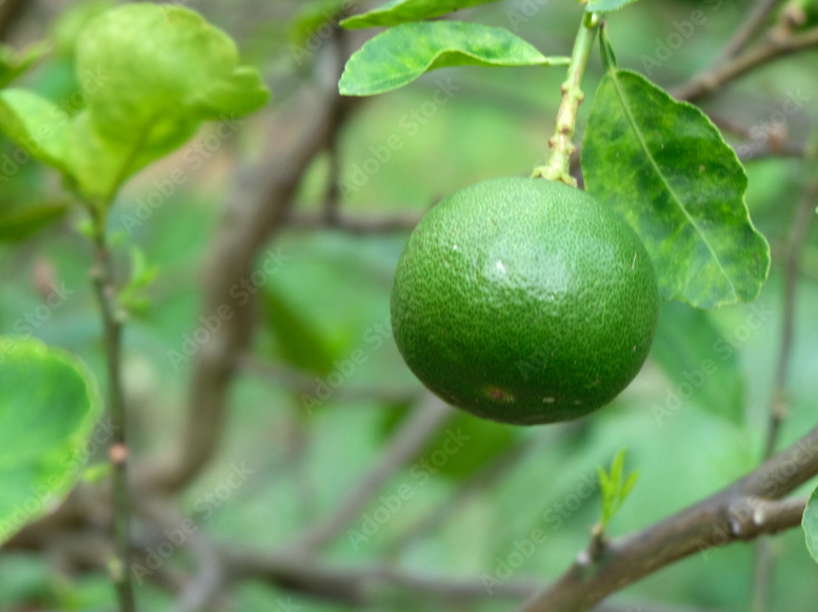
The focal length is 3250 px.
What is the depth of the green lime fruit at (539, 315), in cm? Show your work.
Opposite edges: (389, 305), (657, 303)
Real size ≈ 4.7 cm
Size in the image = sqrt((657 - 389)^2 + (305 - 303)^2) = 268 px
Depth = focal length * real size / size in the image = 3250 * 4.7 / 268 = 57.0 cm
